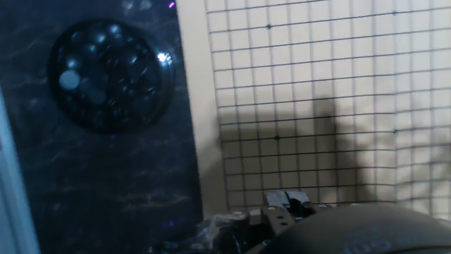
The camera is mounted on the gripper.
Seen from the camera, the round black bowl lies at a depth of 35 cm.
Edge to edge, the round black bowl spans 14 cm.
